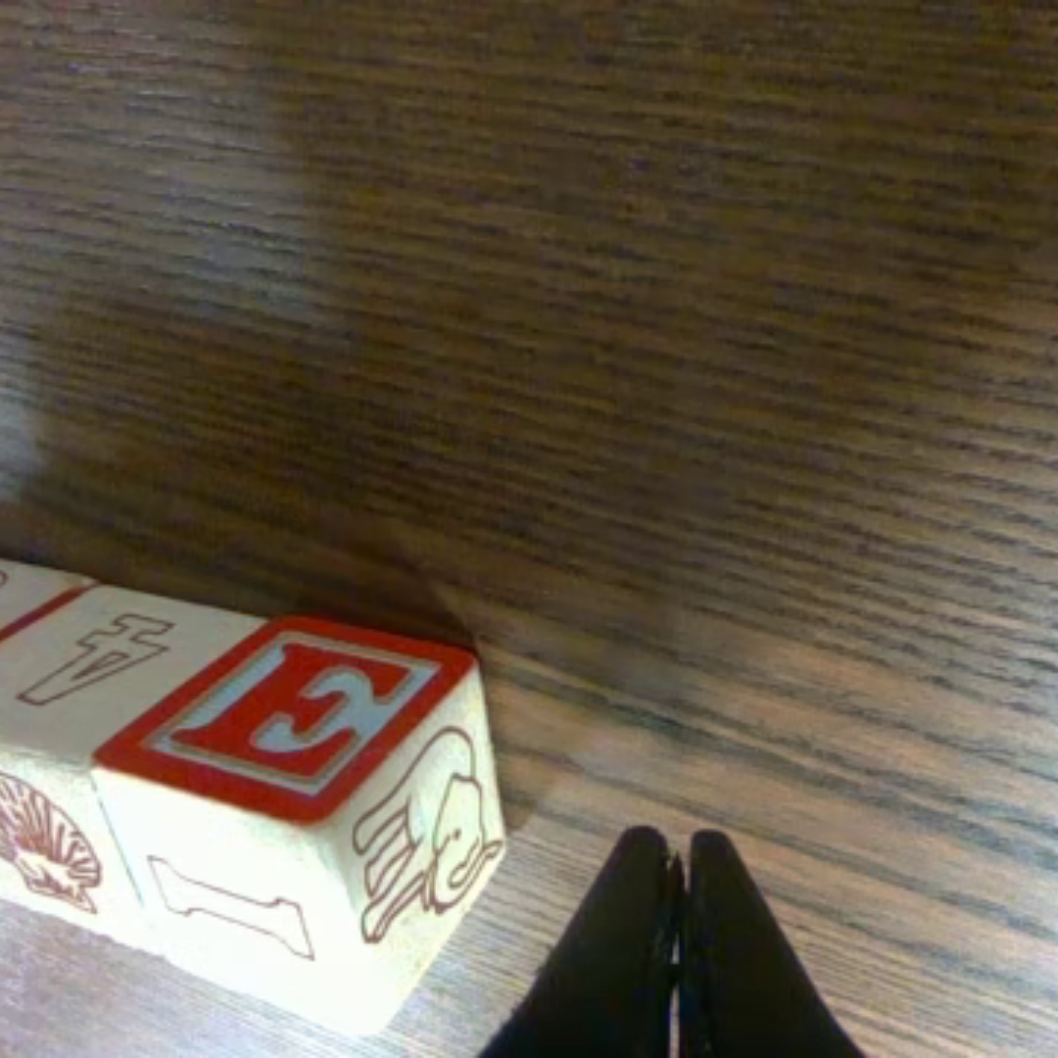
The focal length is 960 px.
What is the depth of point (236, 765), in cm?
9.5
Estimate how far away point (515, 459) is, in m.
0.099
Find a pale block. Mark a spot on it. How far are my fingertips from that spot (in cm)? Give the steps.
Where the fingertips would meet: at (668, 875), depth ≈ 9.5 cm
Pale block: at (298, 783), depth ≈ 9.3 cm
Forward = object depth − fingertip depth = 9.3 − 9.5 = -0.2 cm
Right of the fingertips ≈ -3.6 cm
Down from the fingertips ≈ -1.0 cm
Straight-line distance = √(forward² + right² + down²) = √((-0.2)² + (-3.6)² + (-1.0)²) = 3.7 cm
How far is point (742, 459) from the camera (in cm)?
9.0
